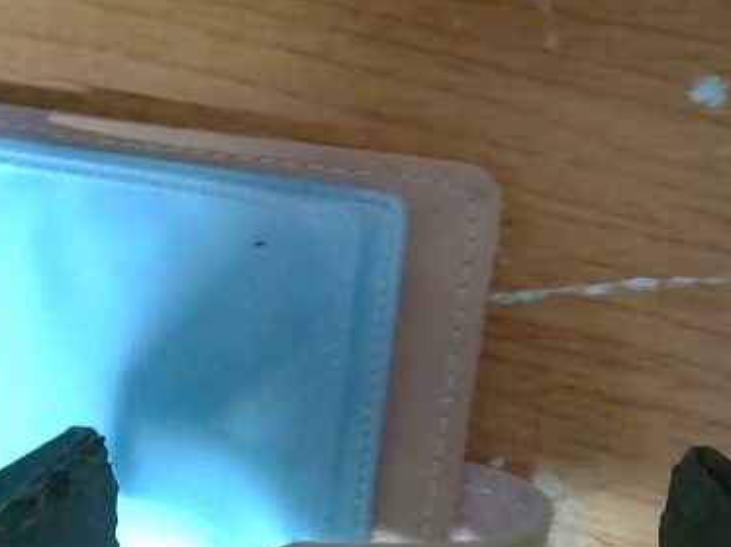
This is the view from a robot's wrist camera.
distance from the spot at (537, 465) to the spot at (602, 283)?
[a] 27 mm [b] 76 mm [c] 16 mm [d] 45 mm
[a] 27 mm
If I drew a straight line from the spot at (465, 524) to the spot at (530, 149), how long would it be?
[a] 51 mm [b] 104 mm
[a] 51 mm
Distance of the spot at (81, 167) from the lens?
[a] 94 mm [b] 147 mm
[a] 94 mm
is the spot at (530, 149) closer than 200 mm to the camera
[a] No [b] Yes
[b] Yes
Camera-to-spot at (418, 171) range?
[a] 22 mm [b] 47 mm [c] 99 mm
[c] 99 mm
